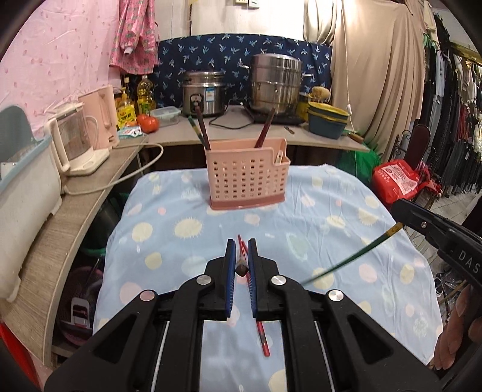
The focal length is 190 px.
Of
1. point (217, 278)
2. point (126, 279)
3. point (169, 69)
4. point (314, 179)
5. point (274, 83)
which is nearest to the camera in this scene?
point (217, 278)

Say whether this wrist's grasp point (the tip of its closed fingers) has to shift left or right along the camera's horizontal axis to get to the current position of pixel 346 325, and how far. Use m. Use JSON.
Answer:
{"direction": "right", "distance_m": 0.035}

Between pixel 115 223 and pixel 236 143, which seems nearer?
pixel 236 143

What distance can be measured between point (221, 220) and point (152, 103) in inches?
35.26

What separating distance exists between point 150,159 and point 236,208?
620 millimetres

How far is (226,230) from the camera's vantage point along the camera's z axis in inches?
14.94

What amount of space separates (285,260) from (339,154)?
33.87 inches

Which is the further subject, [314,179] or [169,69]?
[169,69]

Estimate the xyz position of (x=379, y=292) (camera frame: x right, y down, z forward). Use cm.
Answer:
(26.9, 18.8, 24.8)

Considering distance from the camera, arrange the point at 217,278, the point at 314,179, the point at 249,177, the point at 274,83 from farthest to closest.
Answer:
the point at 274,83, the point at 314,179, the point at 249,177, the point at 217,278

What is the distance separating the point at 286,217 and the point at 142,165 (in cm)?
72.7

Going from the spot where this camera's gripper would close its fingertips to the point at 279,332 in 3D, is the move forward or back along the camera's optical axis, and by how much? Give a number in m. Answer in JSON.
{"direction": "forward", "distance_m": 0.089}

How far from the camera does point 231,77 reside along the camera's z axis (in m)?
1.046

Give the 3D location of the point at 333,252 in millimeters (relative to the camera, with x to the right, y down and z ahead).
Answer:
(188, 117, 336)

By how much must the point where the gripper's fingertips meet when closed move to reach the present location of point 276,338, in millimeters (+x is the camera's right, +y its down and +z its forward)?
(53, 176, 81)

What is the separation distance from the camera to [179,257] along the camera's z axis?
320 millimetres

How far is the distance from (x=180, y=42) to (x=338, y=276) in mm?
1362

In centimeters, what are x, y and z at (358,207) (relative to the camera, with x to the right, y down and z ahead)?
(31.2, 3.0, 42.8)

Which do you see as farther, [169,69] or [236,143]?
[169,69]

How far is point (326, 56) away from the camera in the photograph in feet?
2.983

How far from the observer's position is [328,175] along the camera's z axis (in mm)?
515

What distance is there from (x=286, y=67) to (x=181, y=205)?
2.525 feet

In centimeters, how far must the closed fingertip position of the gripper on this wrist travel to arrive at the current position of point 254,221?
27.1

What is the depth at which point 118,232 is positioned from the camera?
0.349m

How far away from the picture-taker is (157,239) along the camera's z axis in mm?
348

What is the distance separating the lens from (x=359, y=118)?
1.068 m

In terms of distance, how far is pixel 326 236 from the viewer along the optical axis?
36.7 centimetres
